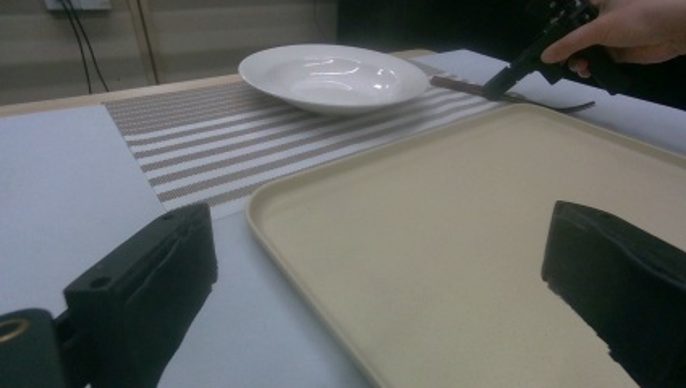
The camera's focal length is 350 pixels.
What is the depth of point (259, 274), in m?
0.196
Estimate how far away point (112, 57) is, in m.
1.223
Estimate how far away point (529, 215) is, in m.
0.254
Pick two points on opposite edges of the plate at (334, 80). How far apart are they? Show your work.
Physical size ≈ 20.0 cm
Edges: (241, 74), (428, 85)
Size in pixels = sqrt((428 - 241)^2 + (85 - 74)^2) = 187 px
